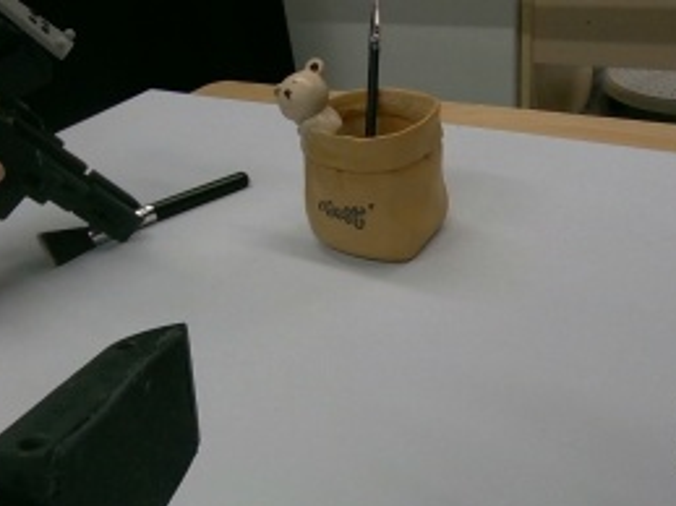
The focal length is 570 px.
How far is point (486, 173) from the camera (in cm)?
40.0
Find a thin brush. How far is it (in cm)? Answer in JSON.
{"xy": [71, 241], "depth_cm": 37.6}
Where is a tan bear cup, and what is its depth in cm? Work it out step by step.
Pixel: (374, 189)
Endpoints: (307, 178), (443, 172)
Apparent size = √((443 − 307)² + (178 − 172)²) = 136 px
True size ≈ 7.5 cm
Depth = focal length × true size / apparent size = 570 × 7.5 / 136 = 31.4 cm
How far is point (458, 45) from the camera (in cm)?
148.2
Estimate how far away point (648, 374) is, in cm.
24.1
